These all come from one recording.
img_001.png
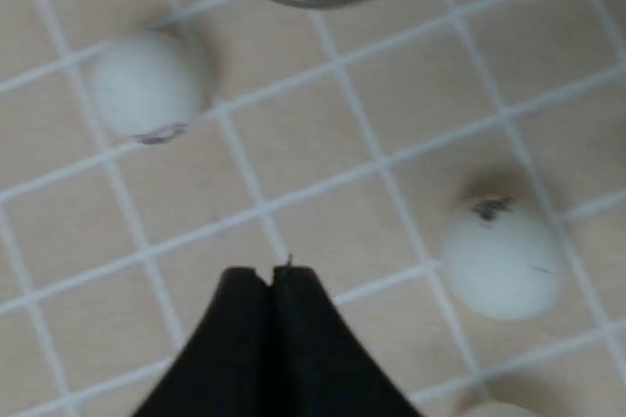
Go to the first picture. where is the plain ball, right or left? left
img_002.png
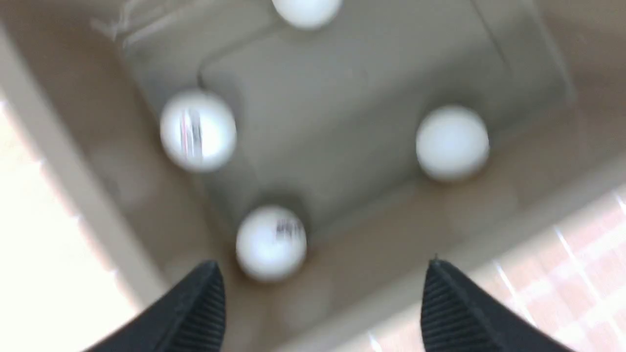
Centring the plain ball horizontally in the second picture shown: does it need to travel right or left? left
